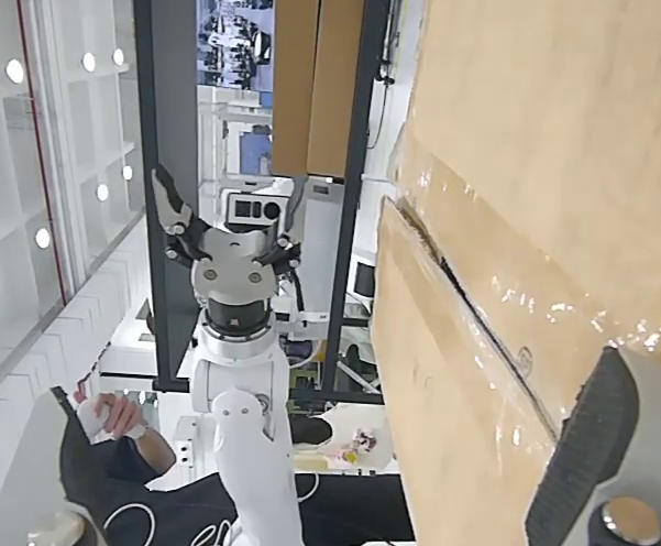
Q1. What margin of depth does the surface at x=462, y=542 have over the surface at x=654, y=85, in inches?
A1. 3.1in

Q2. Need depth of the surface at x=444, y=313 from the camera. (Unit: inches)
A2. 8.8in

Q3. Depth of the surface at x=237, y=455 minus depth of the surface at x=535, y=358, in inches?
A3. 16.3in

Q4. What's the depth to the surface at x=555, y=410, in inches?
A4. 5.1in

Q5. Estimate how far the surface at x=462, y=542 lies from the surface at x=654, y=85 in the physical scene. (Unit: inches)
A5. 6.2in

